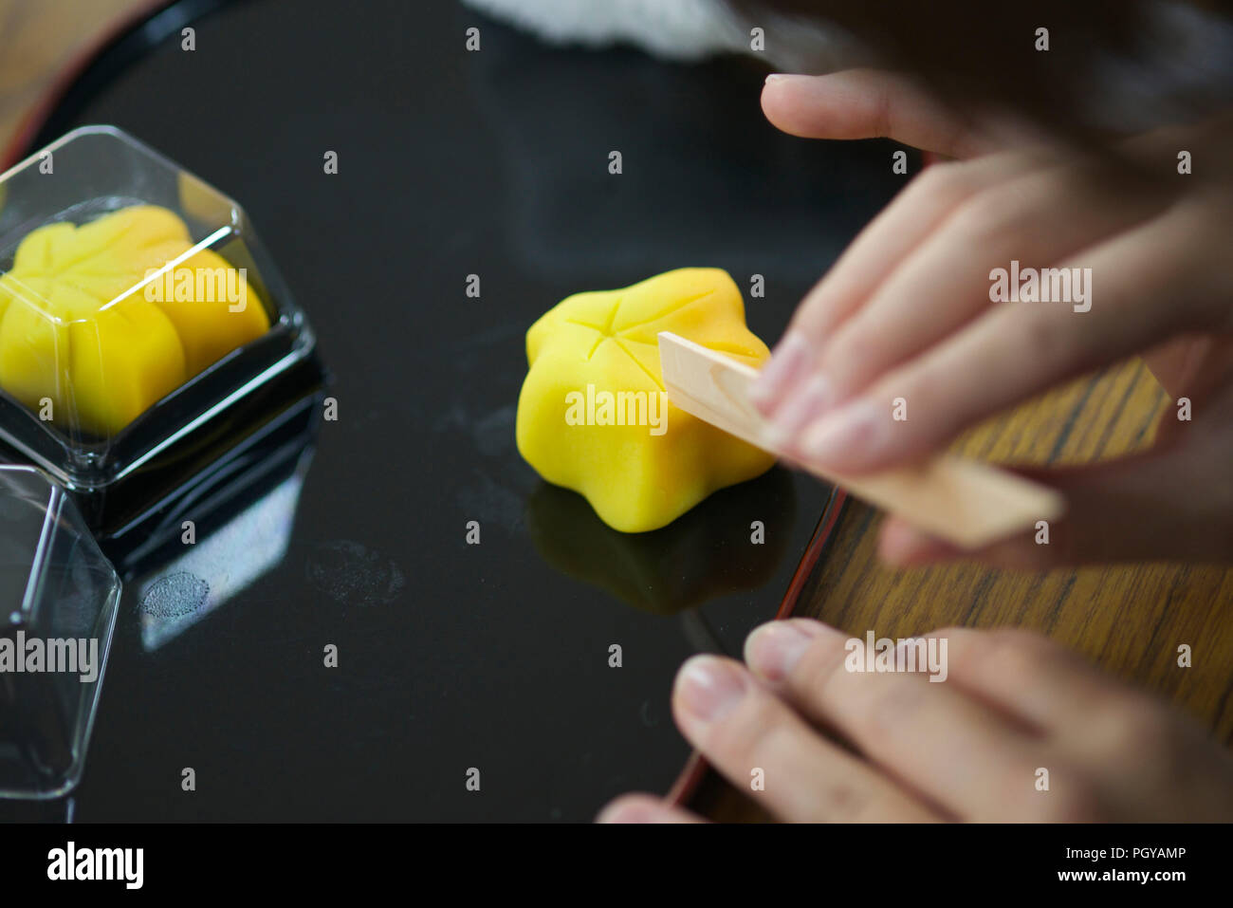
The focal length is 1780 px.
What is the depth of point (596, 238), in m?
0.45
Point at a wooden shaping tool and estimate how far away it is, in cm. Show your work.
Location: (904, 490)
Endpoints: (664, 372), (1052, 520)
Apparent size = √((1052 - 664)² + (520 - 372)²) = 415 px
Real size ≈ 7.0 cm
Distance = focal length × real size / apparent size = 1780 × 7.0 / 415 = 30.0 cm
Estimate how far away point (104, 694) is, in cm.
37.2
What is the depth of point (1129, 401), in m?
0.40
